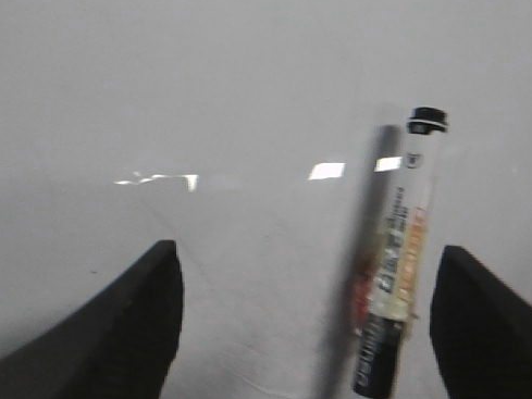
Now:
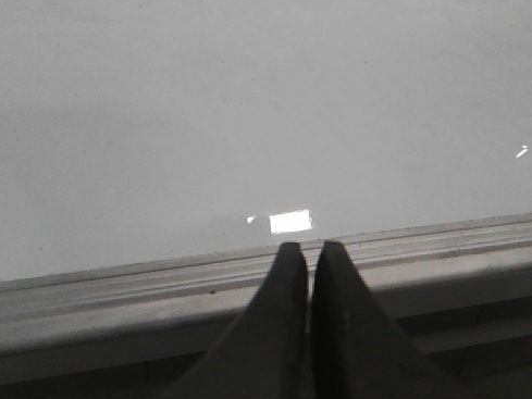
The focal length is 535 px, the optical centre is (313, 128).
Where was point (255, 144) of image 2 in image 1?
out of view
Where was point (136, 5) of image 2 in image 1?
out of view
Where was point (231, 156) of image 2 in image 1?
out of view
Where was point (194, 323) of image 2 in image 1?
out of view
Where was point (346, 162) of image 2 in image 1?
out of view
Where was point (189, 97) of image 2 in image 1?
out of view
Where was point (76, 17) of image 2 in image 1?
out of view
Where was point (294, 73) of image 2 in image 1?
out of view
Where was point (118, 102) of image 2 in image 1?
out of view
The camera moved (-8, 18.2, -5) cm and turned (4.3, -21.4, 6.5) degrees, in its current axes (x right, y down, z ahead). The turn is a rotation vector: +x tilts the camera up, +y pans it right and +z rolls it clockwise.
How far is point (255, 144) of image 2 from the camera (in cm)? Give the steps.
In image 1: out of view, so can't triangulate
Estimated depth ≈ 16.5 cm
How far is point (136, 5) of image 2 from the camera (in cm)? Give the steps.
In image 1: out of view, so can't triangulate
Estimated depth ≈ 16.2 cm
